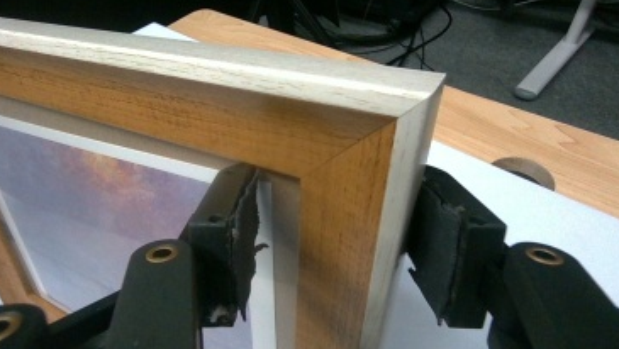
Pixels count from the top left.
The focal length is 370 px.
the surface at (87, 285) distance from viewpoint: 0.195 m
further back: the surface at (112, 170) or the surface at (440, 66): the surface at (440, 66)
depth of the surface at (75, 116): 0.122 m
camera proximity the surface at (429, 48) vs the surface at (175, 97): the surface at (175, 97)
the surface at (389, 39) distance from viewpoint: 1.534 m
